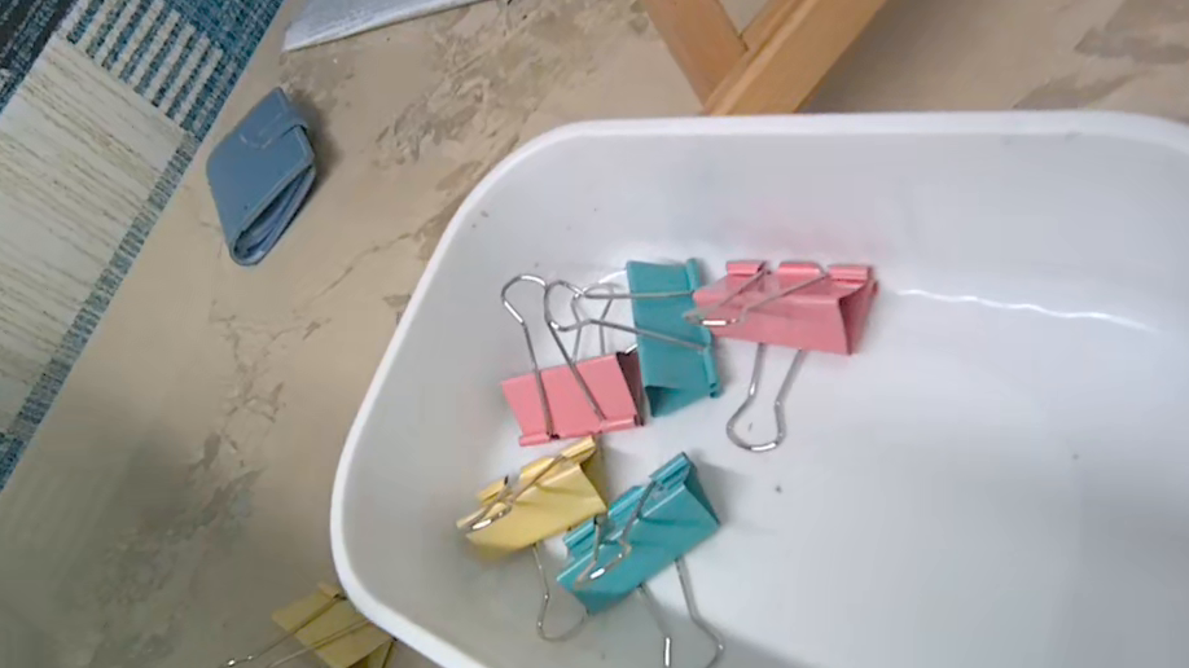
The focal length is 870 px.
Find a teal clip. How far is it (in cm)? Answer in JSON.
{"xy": [658, 521], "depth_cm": 27.0}
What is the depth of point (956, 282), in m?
0.26
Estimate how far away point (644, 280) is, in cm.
31.1
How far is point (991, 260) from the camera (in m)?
0.24
